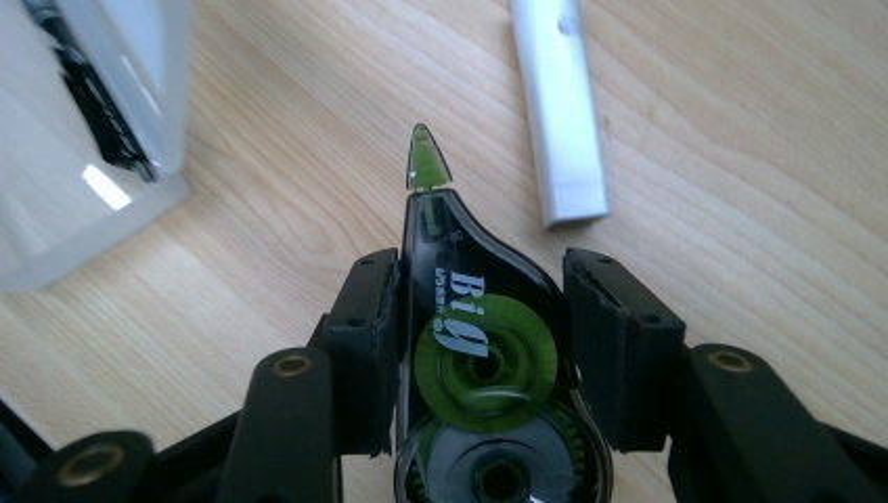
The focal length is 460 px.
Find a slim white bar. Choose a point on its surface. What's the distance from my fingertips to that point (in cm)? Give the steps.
Where the fingertips would meet: pixel (479, 286), depth ~ 11.2 cm
Slim white bar: pixel (560, 116), depth ~ 15.3 cm
Ahead = object depth - fingertip depth = 15.3 - 11.2 = 4.1 cm
Right of the fingertips ~ 3.1 cm
Down from the fingertips ~ -5.4 cm
Total distance = sqrt(ahead**2 + right**2 + down**2) = sqrt(4.1**2 + 3.1**2 + (-5.4)**2) = 7.5 cm
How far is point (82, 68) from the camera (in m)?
0.17
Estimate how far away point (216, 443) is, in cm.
6.2
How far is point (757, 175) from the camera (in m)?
0.17
